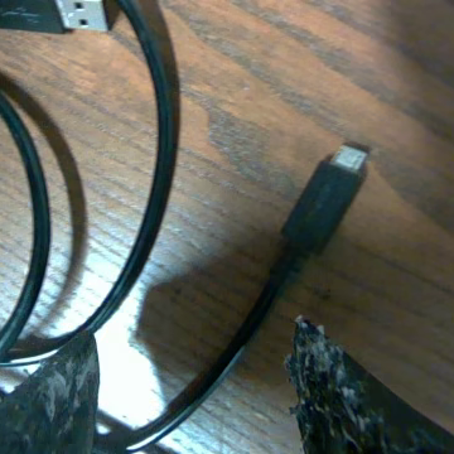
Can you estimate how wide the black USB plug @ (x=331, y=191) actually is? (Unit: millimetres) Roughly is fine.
11
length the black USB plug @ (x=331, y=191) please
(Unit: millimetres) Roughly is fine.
30
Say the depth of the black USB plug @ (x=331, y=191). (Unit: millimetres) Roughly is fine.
99
